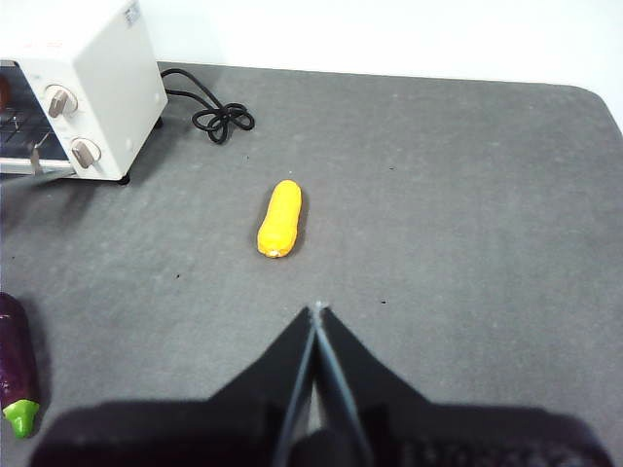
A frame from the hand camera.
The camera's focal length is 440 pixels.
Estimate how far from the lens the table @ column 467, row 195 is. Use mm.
It's about 622 mm away.
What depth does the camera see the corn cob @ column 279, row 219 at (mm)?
I'd estimate 539 mm.
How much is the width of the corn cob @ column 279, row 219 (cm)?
I'd put it at 4.5 cm.
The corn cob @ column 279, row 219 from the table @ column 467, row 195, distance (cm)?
Roughly 27.4 cm.
